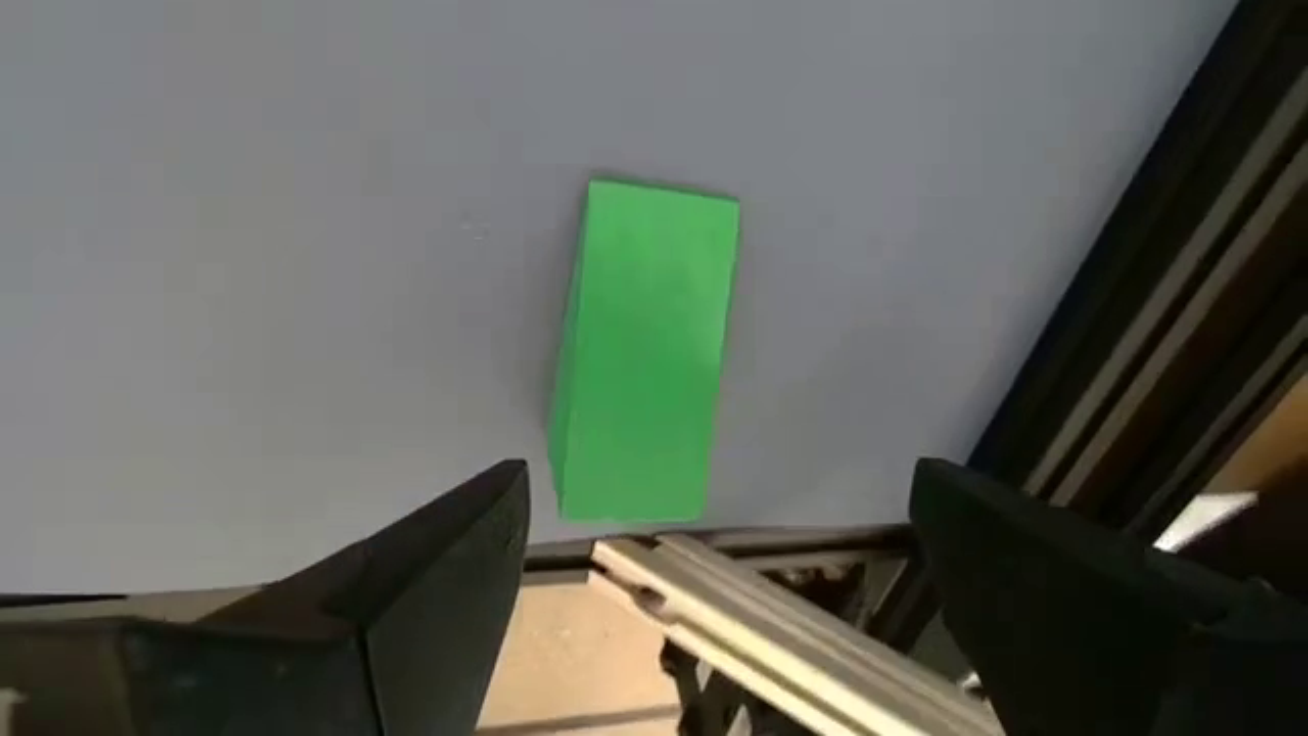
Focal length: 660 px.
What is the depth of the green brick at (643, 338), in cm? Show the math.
Physical span ≈ 7.5 cm
Opposite edges: (619, 524), (663, 187)
Span in pixels = sqrt((663 - 619)^2 + (524 - 187)^2) = 340 px
Distance = focal length * physical span / span in pixels = 660 * 7.5 / 340 = 14.6 cm
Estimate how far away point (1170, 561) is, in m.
0.068
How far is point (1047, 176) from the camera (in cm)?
14.5
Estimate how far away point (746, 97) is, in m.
0.123
